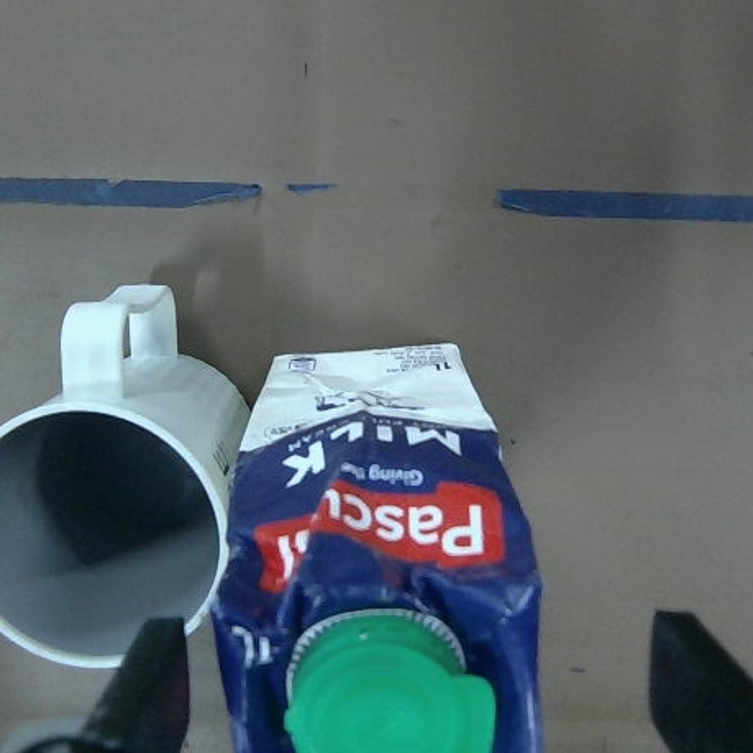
**How far is the green cap from my fingertips? No need to be exact.**
It's 4 cm.

